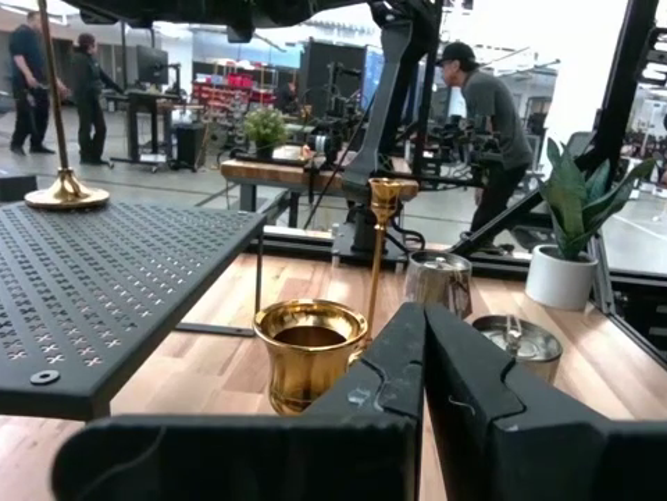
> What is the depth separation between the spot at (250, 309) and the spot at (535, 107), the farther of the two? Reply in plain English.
From the viewpoint, the spot at (535, 107) is farther than the spot at (250, 309) by approximately 10.1 ft.
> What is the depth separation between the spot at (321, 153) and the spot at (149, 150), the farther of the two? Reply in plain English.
From the viewpoint, the spot at (149, 150) is farther than the spot at (321, 153) by approximately 7.9 ft.
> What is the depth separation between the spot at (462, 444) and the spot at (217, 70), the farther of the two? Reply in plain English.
From the viewpoint, the spot at (217, 70) is farther than the spot at (462, 444) by approximately 12.3 ft.
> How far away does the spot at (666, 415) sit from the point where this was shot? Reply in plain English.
The range from the camera to the spot at (666, 415) is 1.4 ft.
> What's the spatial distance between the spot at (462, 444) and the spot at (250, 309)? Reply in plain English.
As the crow flies, the spot at (462, 444) to the spot at (250, 309) is 1.7 ft.
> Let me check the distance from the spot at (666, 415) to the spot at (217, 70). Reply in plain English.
The spot at (666, 415) and the spot at (217, 70) are 13.1 ft apart.
